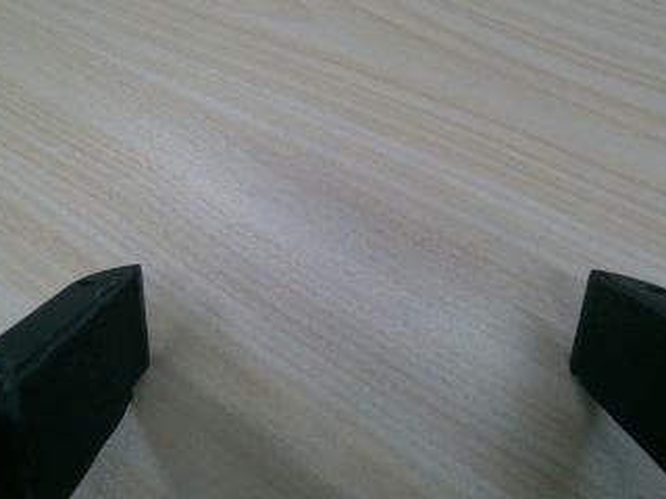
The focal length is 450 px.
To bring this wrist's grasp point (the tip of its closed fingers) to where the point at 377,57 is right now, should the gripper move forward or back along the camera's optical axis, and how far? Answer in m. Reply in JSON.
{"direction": "forward", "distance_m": 0.031}

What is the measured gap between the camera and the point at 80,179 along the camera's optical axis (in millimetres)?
119

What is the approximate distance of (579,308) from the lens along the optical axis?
107 mm

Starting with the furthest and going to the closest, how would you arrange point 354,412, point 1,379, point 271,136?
point 271,136 → point 354,412 → point 1,379

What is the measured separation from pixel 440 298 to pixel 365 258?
2.0 centimetres

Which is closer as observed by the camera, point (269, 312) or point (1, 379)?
point (1, 379)

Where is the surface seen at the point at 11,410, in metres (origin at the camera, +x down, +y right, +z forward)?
(0.017, -0.034, 0.046)

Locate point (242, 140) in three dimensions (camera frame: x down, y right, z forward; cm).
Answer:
(-3.1, -2.5, 12.6)

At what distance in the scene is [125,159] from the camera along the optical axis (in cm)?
12.2

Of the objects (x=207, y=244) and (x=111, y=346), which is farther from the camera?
(x=207, y=244)

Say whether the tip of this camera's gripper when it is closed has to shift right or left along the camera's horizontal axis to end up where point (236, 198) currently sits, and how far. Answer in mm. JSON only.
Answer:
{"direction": "left", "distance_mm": 29}

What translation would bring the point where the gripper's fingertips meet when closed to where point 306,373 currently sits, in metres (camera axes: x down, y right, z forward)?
(0.020, -0.010, -0.015)

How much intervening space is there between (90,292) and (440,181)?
0.089 m

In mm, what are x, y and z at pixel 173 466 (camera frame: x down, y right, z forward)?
(43, -32, 88)

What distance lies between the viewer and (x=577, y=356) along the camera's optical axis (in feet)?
0.322

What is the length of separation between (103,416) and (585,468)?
90 mm

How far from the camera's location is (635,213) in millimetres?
119

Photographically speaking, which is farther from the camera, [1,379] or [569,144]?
[569,144]

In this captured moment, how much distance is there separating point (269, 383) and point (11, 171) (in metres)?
0.092

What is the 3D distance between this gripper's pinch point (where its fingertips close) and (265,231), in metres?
0.024

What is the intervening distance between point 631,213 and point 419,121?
6.0cm

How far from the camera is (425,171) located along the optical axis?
0.123 meters

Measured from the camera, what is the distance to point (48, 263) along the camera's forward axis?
10.7 cm

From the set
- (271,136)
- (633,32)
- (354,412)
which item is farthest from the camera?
(633,32)

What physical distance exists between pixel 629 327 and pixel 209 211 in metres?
0.092

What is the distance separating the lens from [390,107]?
13.3cm

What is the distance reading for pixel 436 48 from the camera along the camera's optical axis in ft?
0.479
